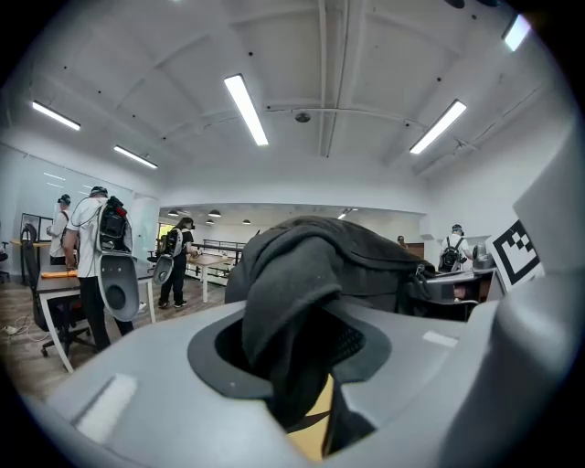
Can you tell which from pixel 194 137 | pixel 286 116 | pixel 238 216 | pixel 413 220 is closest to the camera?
pixel 286 116

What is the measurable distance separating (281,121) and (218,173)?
221.3 centimetres

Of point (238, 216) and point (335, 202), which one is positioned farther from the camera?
point (238, 216)

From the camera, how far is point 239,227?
6117 mm

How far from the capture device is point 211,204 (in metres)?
3.40

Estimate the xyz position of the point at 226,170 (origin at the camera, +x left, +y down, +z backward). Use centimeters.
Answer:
(169.3, -166.0, -339.1)

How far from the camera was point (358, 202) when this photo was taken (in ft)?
9.52

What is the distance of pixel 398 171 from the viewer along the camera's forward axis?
111.96 inches

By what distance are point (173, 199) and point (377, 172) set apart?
19.452 ft

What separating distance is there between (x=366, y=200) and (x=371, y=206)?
164mm

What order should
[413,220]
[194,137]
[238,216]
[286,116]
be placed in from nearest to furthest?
[286,116] → [194,137] → [413,220] → [238,216]

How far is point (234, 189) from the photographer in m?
3.31

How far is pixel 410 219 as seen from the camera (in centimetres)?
352.5

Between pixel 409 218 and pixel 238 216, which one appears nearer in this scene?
pixel 409 218

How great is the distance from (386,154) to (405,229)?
262.9 cm

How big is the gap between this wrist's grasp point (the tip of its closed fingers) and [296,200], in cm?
306.8

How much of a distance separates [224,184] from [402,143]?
4329mm

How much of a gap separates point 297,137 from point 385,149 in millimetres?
2090

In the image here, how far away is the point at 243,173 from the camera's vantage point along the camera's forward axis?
10.882 ft

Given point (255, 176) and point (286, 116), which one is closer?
point (286, 116)

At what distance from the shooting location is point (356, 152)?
9.493 feet

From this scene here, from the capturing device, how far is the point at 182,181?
3.59 meters

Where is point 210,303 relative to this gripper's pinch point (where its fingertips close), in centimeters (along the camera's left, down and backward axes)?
(141.6, 126.7, -202.6)

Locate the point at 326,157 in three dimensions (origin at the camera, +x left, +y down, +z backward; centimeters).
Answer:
(-94.4, -182.0, -309.6)

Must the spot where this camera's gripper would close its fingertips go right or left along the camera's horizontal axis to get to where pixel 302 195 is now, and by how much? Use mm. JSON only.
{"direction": "right", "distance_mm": 303}

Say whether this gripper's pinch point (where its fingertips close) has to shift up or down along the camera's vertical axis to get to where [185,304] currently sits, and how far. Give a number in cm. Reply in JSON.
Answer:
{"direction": "down", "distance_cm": 122.6}

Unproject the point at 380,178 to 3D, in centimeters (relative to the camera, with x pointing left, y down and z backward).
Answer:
(-226.0, -129.3, -289.0)
